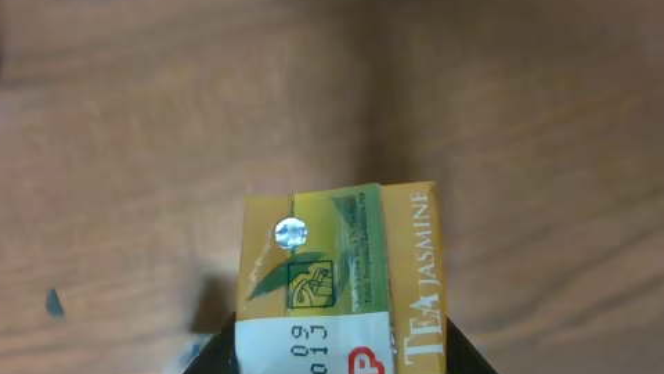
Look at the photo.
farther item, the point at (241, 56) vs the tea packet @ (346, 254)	point at (241, 56)
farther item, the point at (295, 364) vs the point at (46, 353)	point at (46, 353)
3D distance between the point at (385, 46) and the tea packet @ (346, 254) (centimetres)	17.4
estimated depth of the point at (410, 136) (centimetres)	23.1
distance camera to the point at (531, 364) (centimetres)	24.0
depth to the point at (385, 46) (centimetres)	22.7
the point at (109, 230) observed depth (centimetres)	24.2
